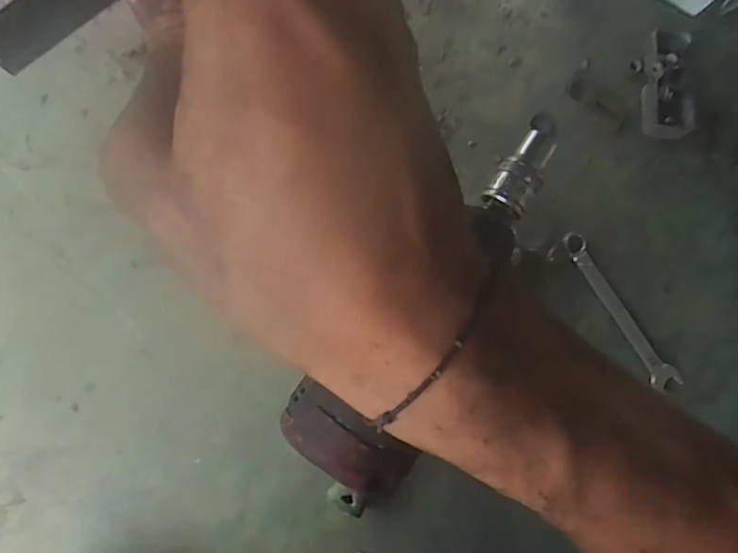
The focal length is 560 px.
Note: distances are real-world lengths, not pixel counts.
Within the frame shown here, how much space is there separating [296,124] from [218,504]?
41.5cm

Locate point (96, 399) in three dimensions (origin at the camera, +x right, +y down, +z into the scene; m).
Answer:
(-0.208, 0.095, 0.449)

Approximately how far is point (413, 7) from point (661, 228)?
298 millimetres

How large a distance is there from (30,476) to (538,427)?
440 millimetres

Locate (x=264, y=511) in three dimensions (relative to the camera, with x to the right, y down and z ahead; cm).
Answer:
(-8.3, 18.9, 45.9)

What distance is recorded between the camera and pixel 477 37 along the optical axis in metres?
0.494

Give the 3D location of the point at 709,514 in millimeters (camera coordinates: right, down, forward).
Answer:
(93, 65, 146)

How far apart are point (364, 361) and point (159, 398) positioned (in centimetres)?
36.9

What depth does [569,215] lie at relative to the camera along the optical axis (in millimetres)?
482

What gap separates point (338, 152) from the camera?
0.367 ft

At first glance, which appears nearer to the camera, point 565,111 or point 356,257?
point 356,257

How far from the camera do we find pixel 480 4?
0.497 metres

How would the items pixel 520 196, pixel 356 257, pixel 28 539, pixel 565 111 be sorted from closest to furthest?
pixel 356 257
pixel 520 196
pixel 28 539
pixel 565 111

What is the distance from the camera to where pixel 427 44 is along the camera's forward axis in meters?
0.490

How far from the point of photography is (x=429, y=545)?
0.450 m

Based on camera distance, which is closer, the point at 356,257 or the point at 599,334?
the point at 356,257

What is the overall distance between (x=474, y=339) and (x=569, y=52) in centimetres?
45.2

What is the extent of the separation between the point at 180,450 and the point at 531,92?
421 mm

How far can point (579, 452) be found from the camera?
0.447 ft

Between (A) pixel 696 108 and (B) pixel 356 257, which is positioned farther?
(A) pixel 696 108

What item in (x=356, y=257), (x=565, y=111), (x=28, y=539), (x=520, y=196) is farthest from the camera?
(x=565, y=111)

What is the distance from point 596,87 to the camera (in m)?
0.494

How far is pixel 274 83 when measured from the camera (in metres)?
0.106
